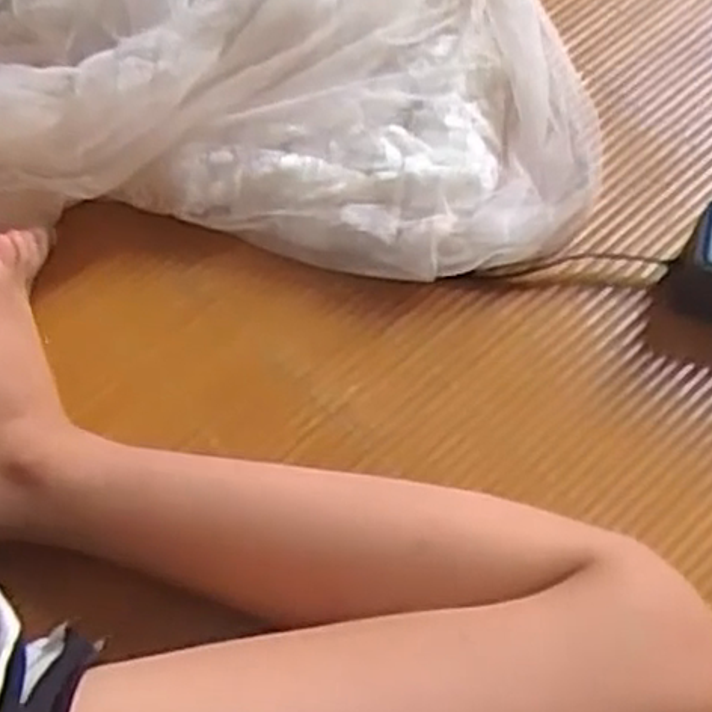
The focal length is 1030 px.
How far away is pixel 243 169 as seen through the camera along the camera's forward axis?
2.029 ft

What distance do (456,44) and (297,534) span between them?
0.378 m

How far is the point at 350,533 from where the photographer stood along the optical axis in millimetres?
463

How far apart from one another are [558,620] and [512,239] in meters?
0.258

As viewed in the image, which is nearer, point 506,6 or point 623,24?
point 506,6

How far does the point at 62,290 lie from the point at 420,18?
292mm

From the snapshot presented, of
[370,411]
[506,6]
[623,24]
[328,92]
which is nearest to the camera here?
[370,411]

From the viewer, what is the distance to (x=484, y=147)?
2.148ft

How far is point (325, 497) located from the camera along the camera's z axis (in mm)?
477

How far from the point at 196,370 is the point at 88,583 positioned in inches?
5.49

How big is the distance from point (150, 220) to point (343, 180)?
0.402ft

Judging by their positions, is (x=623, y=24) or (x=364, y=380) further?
(x=623, y=24)

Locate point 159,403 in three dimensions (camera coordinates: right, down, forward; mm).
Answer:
(-114, 28, 587)

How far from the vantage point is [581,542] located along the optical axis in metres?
0.463

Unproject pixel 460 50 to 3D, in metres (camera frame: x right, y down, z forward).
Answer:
(0.069, -0.201, 0.692)

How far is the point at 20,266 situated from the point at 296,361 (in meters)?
0.163

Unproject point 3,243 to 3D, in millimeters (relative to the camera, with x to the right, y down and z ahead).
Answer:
(-192, -61, 551)

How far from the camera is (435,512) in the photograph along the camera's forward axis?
0.468 metres

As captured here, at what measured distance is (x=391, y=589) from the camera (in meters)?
0.451

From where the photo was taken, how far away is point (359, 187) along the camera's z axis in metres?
0.622

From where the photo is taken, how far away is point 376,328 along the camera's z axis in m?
0.596

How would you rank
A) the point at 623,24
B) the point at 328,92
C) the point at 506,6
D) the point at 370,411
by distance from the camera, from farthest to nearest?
the point at 623,24 > the point at 506,6 > the point at 328,92 > the point at 370,411

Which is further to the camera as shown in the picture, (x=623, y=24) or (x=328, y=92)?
(x=623, y=24)
